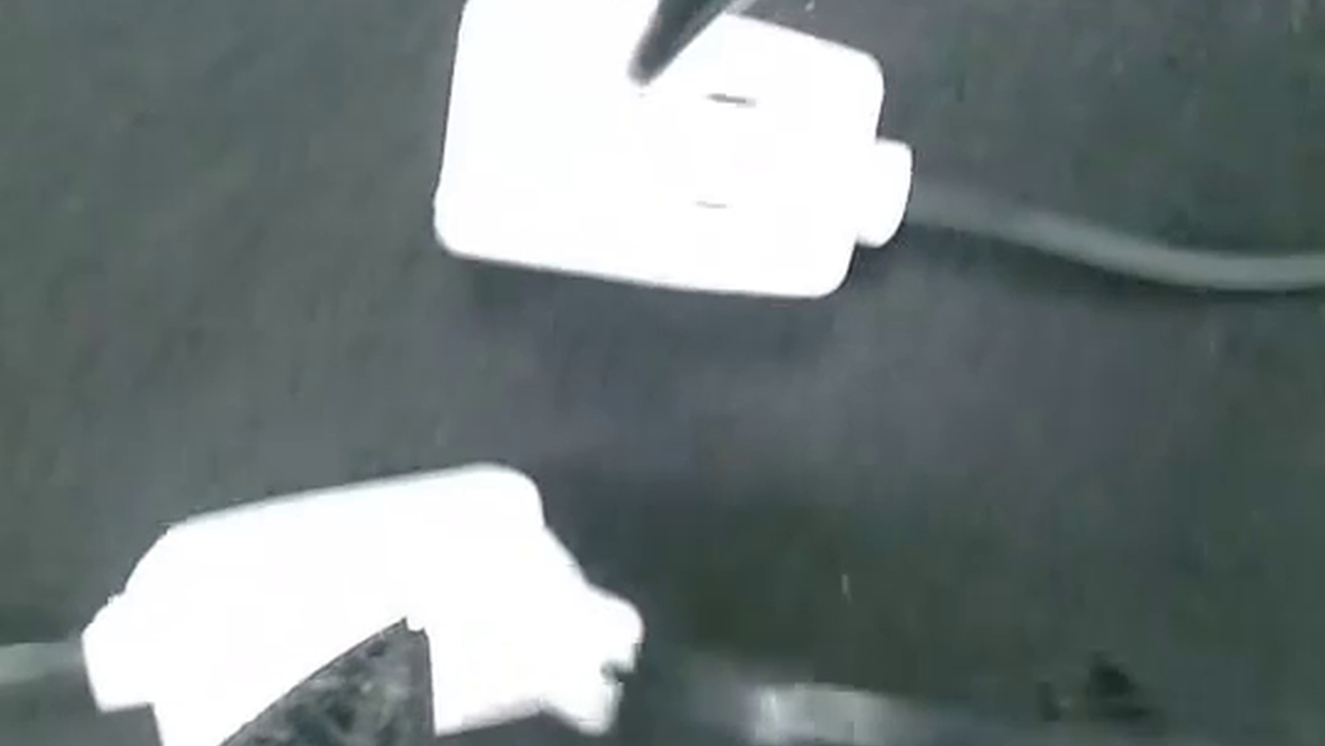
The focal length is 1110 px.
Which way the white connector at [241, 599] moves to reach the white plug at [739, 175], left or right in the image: right.
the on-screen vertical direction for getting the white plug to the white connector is down
